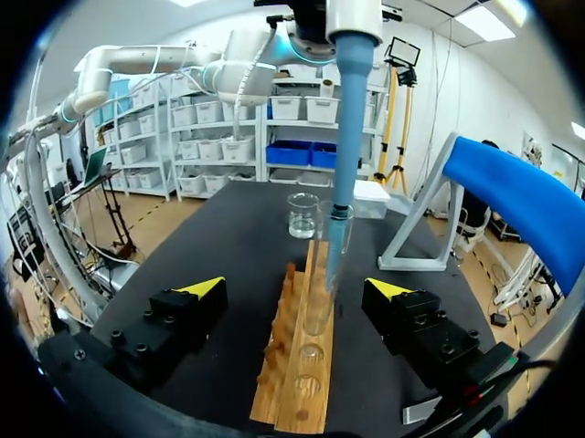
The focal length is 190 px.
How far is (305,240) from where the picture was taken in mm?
413

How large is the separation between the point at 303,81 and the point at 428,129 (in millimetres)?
1645

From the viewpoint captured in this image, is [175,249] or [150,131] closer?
[175,249]

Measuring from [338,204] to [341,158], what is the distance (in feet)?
0.076

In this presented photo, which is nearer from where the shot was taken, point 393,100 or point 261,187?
point 261,187

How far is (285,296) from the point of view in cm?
25.6

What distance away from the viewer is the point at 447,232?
0.289 m

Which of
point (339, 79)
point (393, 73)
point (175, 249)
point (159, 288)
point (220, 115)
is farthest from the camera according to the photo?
point (220, 115)

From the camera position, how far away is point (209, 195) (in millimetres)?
2142

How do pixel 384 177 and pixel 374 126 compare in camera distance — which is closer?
pixel 384 177

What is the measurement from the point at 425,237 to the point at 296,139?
6.751 ft

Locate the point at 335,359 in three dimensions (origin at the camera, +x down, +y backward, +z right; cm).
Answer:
(18.3, -18.7, 4.8)

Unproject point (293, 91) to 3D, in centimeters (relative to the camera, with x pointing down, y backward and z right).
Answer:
(-134.6, -183.6, -2.8)

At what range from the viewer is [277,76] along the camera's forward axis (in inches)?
55.93

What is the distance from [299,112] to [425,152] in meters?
1.661

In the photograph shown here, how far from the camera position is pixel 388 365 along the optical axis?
0.168 meters

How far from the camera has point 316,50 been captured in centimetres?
24.7

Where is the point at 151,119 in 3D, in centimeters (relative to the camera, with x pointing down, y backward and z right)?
(-118.6, -169.7, -182.6)

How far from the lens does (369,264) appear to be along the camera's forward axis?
0.348 m

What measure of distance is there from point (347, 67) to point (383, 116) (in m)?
2.215

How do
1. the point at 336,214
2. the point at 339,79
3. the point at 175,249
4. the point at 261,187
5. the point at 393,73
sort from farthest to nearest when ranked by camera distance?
1. the point at 339,79
2. the point at 393,73
3. the point at 261,187
4. the point at 175,249
5. the point at 336,214

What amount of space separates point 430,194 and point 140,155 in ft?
11.417

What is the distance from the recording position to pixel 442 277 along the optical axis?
29.6cm
